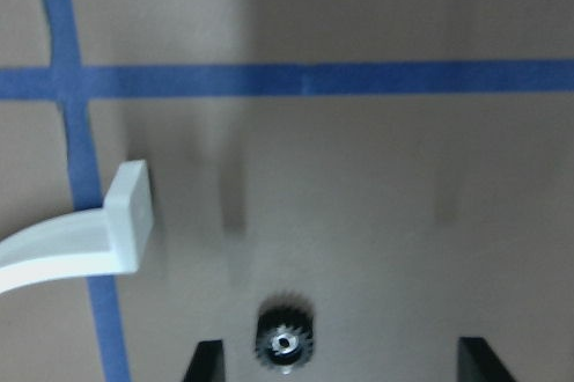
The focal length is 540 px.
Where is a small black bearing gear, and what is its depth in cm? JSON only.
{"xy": [284, 345], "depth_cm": 19.3}
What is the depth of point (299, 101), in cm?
16.5
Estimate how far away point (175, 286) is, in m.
0.190
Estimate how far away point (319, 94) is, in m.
0.164
